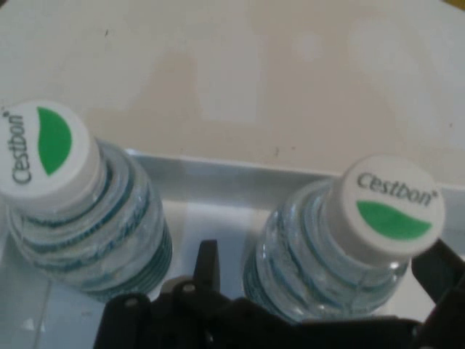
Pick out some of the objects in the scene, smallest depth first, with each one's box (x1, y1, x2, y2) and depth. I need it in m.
1. clear plastic water bottle: [243, 156, 445, 321], 0.139 m
2. clear plastic water bottle: [0, 100, 172, 301], 0.141 m

